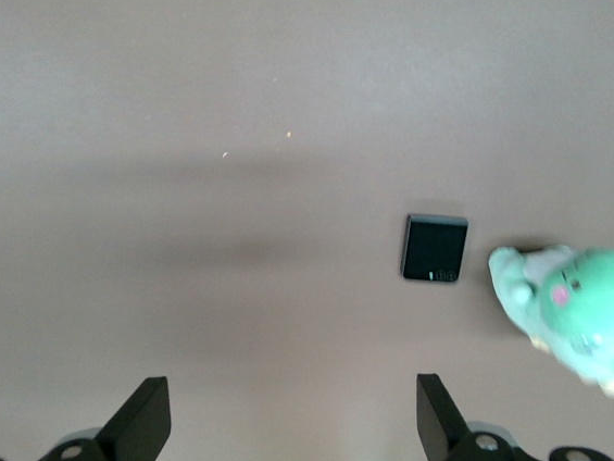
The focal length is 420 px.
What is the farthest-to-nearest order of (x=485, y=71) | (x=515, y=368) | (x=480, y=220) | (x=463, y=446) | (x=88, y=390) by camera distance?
(x=88, y=390), (x=515, y=368), (x=480, y=220), (x=485, y=71), (x=463, y=446)

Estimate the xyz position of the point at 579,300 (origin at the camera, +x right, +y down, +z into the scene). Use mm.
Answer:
(248, 64, 370)

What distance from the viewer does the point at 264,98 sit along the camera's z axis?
0.48 metres

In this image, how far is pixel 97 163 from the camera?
518 millimetres

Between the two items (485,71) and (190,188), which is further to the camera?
(190,188)

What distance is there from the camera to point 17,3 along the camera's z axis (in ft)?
1.55

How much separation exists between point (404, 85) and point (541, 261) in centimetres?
24.9

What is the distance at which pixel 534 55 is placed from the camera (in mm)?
455

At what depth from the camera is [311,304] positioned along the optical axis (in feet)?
1.82

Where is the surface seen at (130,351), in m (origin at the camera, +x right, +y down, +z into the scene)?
(-0.243, 0.168, 0.588)

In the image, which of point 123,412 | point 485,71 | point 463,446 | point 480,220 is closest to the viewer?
point 463,446

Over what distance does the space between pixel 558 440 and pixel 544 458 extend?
0.03 m

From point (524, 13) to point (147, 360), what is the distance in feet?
2.09

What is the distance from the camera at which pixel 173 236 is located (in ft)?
1.77

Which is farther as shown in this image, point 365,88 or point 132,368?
point 132,368

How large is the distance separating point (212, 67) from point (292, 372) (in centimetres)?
40.4

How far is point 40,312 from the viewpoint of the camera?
57.9 centimetres

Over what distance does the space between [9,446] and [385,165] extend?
27.16 inches

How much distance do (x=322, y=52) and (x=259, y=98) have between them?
0.09 meters

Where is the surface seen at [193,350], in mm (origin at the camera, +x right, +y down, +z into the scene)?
(-155, 165, 582)

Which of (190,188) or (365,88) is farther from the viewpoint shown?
(190,188)

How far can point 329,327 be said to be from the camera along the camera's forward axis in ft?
1.84

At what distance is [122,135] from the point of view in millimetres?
507
